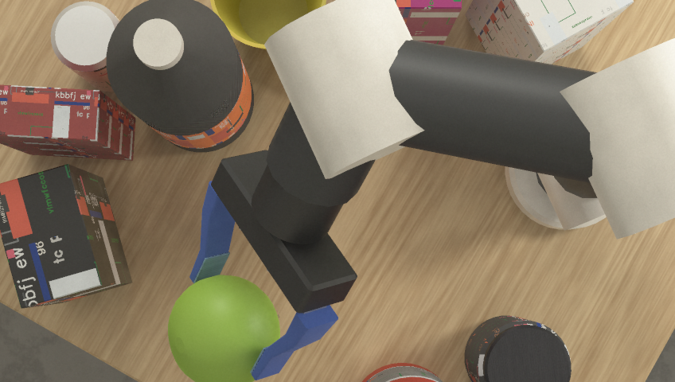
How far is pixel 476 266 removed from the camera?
120.4 centimetres

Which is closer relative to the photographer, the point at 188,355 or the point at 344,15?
the point at 344,15

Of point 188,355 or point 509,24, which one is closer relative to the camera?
point 188,355

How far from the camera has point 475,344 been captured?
113.0 cm

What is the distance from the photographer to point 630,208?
730 millimetres

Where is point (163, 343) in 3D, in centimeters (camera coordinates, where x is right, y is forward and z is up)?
(-14.4, 120.0, -12.6)

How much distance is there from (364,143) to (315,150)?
0.039 meters

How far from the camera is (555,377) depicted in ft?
3.488

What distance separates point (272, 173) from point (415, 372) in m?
0.315

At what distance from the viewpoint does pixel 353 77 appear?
760mm

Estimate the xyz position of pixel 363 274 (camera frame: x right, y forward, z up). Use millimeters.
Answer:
(22, 1204, -69)

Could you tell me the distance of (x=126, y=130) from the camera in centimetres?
116.2

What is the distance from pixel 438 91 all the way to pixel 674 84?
0.394 ft

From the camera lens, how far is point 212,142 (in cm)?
113.9

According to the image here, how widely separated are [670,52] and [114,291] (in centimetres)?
61.2

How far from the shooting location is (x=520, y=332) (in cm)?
106.5

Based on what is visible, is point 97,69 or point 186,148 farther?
point 186,148
